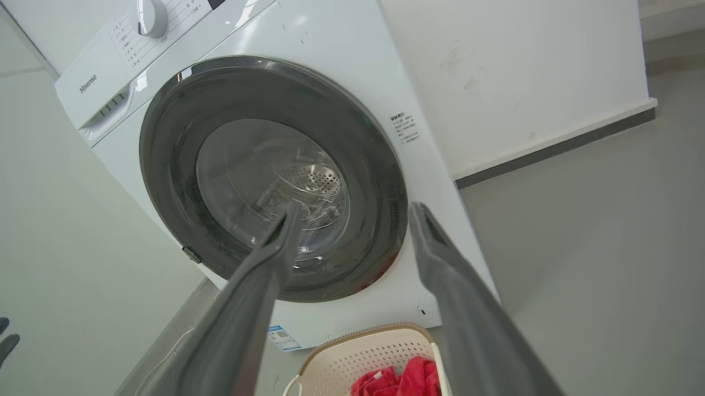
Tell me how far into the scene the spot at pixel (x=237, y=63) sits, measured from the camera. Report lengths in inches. 14.1 in
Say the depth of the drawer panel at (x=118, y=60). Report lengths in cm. 43.4 cm
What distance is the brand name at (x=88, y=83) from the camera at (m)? 0.461 m
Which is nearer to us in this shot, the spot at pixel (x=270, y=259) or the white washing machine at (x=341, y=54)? The spot at pixel (x=270, y=259)
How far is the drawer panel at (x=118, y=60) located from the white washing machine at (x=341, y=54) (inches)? 14.7 in
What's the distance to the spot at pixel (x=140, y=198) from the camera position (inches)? 22.4 in
